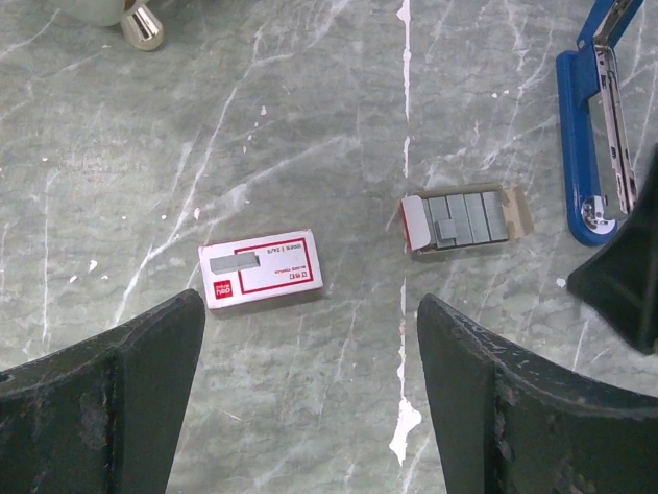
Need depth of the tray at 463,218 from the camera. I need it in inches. 12.1 inches
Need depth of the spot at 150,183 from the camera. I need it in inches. 11.0 inches
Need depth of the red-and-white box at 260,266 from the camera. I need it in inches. 10.5 inches
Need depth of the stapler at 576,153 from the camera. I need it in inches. 13.0 inches
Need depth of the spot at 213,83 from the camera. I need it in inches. 11.8 inches
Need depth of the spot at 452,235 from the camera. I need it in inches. 11.8 inches
